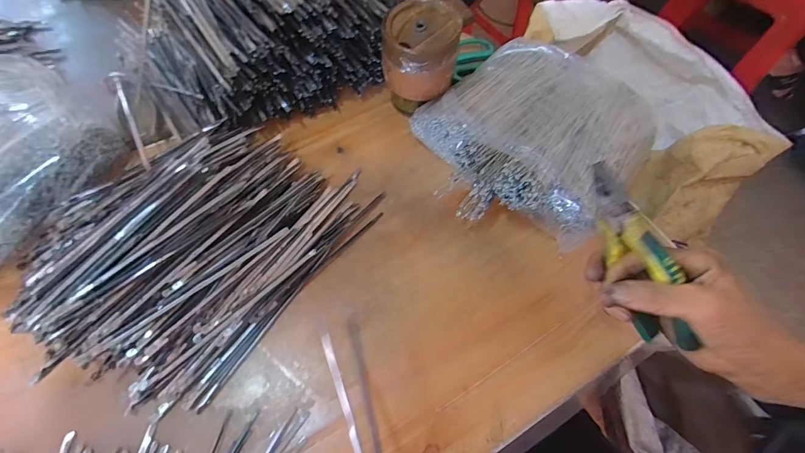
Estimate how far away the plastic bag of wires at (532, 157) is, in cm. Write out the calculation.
Edges: (419, 107), (590, 234)
True size ≈ 23.8 cm
Size in pixels = √((590 - 419)² + (234 - 107)²) = 213 px
Focal length ≈ 370 px
Depth = focal length · true size / size in pixels = 370 · 23.8 / 213 = 41.3 cm
